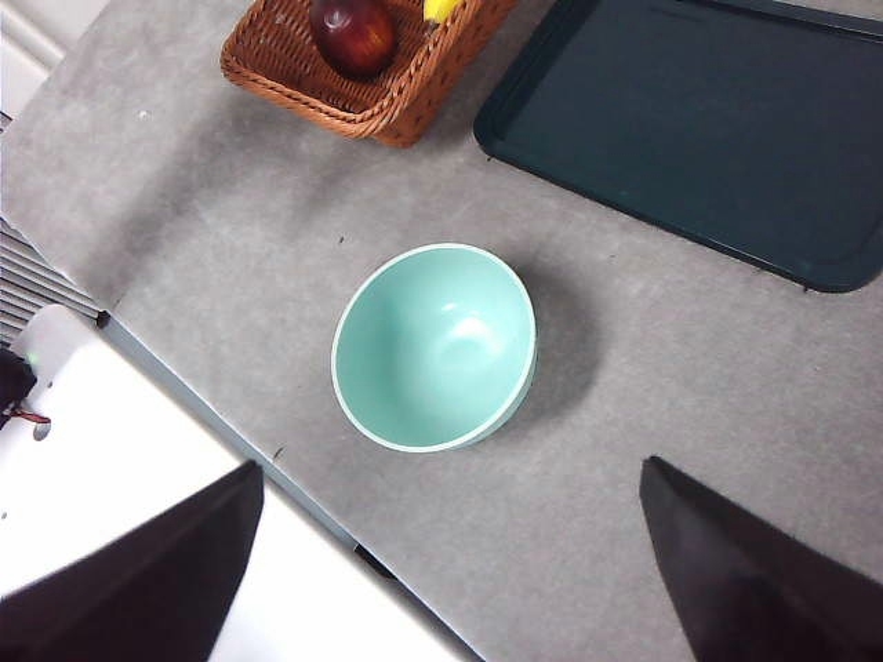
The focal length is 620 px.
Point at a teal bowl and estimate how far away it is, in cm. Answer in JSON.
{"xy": [433, 355], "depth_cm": 39.2}
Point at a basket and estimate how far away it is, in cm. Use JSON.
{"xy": [271, 58], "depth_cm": 50.9}
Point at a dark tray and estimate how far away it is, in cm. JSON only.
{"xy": [715, 120], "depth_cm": 37.7}
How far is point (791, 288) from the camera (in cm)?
33.1
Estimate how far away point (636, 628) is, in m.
0.303
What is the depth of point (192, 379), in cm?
46.2
